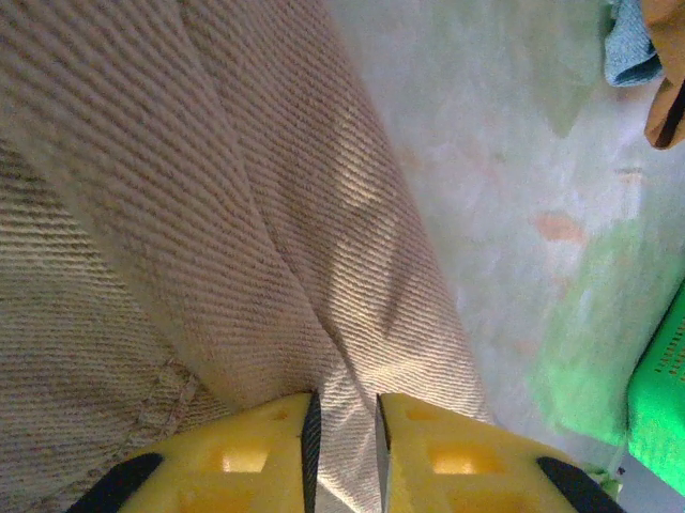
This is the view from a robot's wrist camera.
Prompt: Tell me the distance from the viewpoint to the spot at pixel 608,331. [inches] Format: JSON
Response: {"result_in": 13.3}

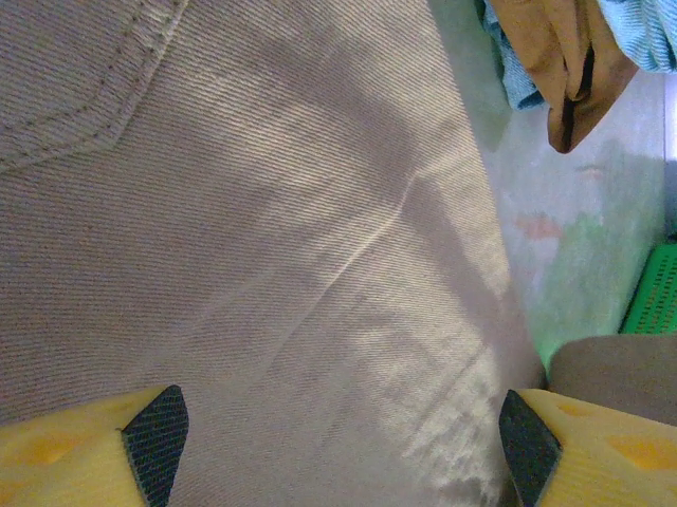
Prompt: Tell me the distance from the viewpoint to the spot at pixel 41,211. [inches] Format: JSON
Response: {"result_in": 3.9}

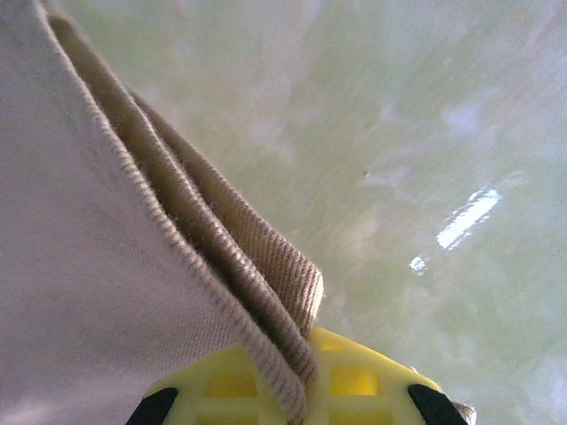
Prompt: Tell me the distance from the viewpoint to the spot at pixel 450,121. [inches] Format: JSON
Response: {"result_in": 4.1}

